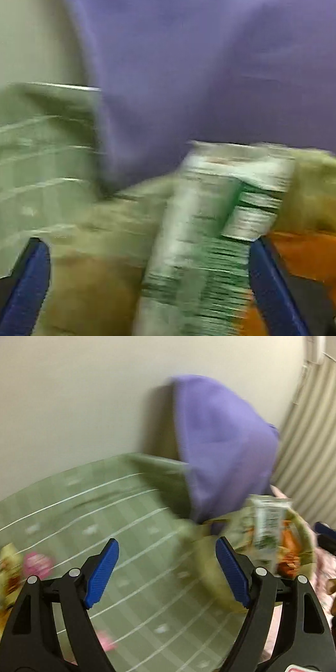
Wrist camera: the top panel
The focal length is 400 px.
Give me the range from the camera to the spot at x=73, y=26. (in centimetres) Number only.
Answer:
41.4
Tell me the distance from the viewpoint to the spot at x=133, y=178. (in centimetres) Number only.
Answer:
34.2
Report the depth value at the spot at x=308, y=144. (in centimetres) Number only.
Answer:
35.2
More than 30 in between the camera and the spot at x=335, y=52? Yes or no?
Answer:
no
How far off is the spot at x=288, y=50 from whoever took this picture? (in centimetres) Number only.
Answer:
31.4
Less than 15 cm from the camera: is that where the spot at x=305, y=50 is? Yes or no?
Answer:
no
